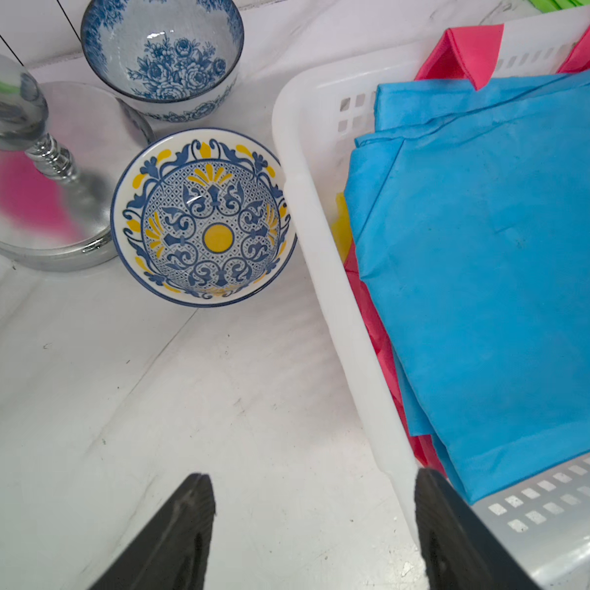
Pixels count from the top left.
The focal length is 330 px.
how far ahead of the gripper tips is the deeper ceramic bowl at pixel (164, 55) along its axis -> 28.0cm more.
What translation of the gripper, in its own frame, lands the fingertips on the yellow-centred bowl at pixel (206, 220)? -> 7.5cm to the left, 1.9cm up and 19.8cm forward from the fingertips.
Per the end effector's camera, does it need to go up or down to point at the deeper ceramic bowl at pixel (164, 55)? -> Direction: up.
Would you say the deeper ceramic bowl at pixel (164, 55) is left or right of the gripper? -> Easy: left.
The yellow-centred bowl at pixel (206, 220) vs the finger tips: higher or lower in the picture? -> The yellow-centred bowl at pixel (206, 220) is higher in the picture.
